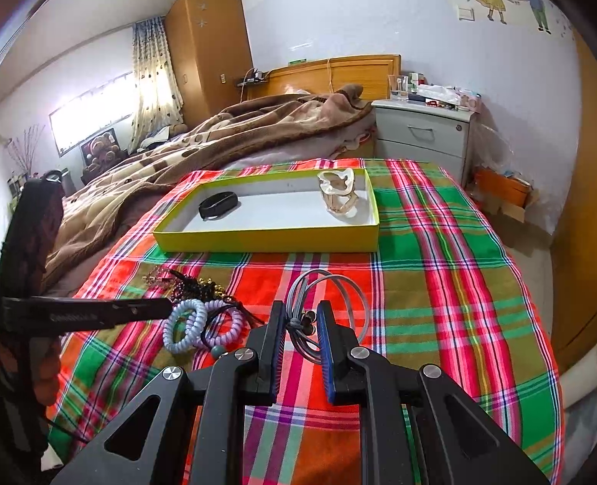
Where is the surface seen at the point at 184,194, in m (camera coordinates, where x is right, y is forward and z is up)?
(-0.223, 0.417, 0.094)

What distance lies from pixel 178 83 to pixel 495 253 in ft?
9.36

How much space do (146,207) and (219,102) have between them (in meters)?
1.71

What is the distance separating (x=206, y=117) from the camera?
1820 millimetres

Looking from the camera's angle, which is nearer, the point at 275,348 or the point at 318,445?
the point at 275,348

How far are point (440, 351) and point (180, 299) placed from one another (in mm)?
233

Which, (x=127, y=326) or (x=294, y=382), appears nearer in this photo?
(x=294, y=382)

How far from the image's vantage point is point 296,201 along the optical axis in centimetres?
33.5

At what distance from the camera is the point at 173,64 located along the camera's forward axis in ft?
5.68

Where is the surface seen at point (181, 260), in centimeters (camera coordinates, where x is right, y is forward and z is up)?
(-14.5, 26.7, -2.1)

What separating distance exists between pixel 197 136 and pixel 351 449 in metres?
1.30

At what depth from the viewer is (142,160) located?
0.97 m

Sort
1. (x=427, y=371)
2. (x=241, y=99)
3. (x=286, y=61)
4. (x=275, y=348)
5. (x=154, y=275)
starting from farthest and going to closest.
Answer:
1. (x=241, y=99)
2. (x=286, y=61)
3. (x=154, y=275)
4. (x=275, y=348)
5. (x=427, y=371)

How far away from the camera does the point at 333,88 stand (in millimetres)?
1263

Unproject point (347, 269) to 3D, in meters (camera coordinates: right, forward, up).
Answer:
(0.046, 0.217, -0.025)

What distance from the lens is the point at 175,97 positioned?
1970mm

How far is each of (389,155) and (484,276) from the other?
83.3 cm

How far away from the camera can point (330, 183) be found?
300 millimetres

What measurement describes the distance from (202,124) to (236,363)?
1.54 m

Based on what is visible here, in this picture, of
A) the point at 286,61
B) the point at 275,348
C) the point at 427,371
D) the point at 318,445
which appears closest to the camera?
the point at 427,371

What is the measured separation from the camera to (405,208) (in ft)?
0.95

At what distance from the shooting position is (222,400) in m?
0.05

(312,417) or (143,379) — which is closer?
(312,417)
